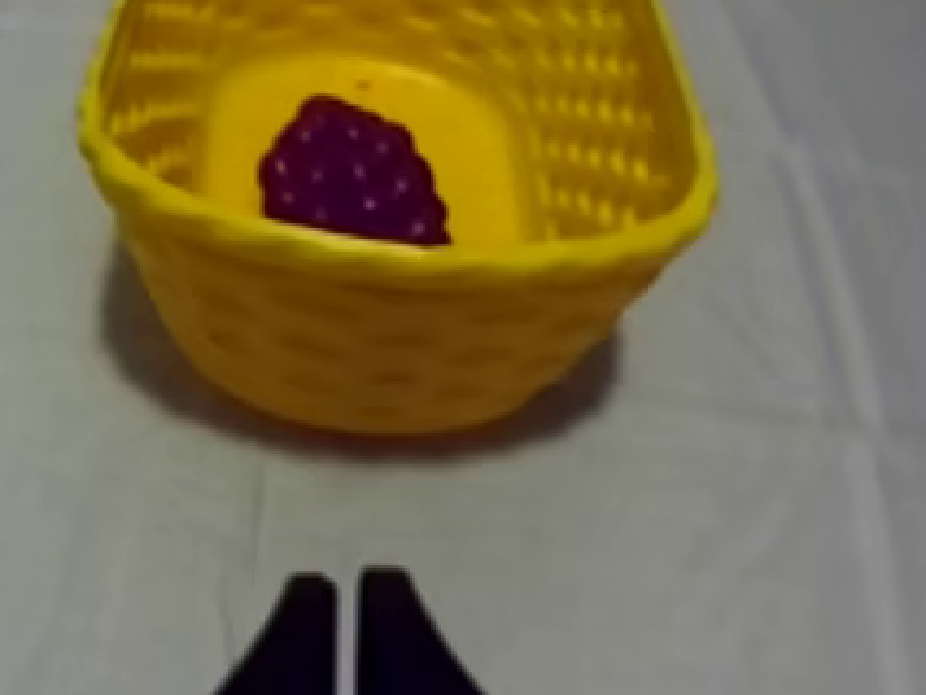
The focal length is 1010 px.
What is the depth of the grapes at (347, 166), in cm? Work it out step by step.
Physical span: about 5.7 cm
Edge pixels: (268, 151), (433, 184)
Span in pixels = sqrt((433 - 268)^2 + (184 - 151)^2) = 168 px
Distance = focal length * physical span / span in pixels = 1010 * 5.7 / 168 = 34.3 cm
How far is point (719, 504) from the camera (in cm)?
32.4
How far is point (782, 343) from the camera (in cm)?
37.0
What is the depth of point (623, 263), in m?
0.243
